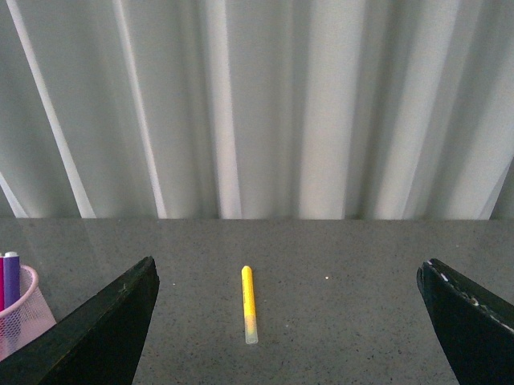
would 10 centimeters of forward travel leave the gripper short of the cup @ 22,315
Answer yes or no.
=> yes
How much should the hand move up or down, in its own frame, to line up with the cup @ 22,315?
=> down by 21.9 centimeters
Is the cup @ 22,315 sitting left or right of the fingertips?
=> left
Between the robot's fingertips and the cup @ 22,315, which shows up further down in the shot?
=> the cup @ 22,315
